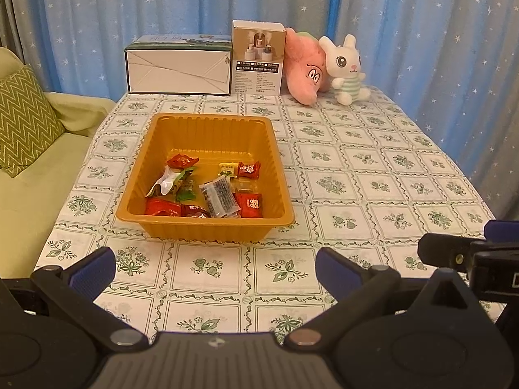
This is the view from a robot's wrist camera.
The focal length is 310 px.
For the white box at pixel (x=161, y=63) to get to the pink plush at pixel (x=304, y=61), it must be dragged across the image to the right.
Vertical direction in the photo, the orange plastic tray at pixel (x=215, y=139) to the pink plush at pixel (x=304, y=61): up.
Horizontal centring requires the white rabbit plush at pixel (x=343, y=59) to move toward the left.
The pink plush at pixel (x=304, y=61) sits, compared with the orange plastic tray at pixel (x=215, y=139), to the right in the photo.
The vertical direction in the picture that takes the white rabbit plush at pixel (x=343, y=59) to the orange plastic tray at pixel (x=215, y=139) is down.
